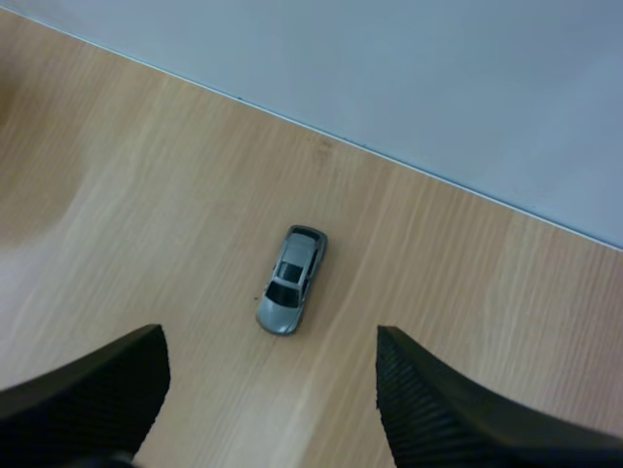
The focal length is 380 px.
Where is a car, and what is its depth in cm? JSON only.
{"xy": [290, 293], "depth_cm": 21.8}
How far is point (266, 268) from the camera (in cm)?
24.3
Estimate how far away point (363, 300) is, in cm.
23.4
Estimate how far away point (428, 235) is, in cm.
24.1
